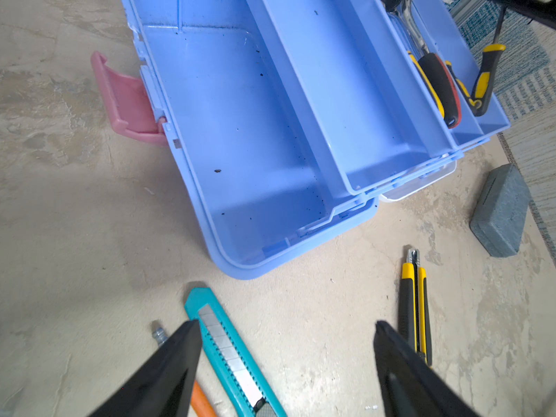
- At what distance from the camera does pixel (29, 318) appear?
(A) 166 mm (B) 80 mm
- (A)
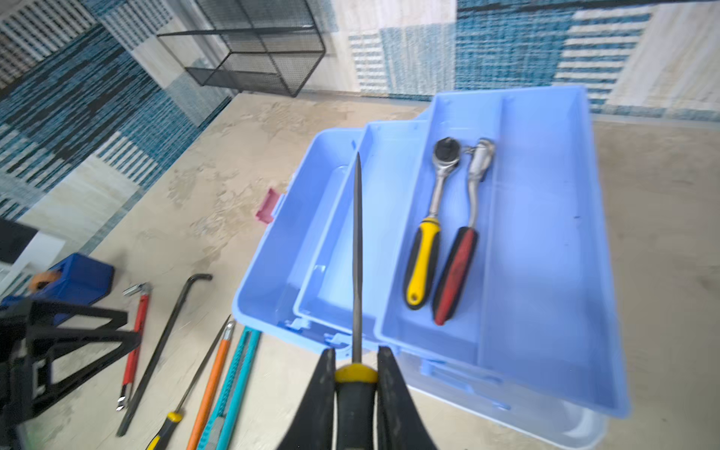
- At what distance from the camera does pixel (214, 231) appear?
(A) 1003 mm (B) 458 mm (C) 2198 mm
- (B)
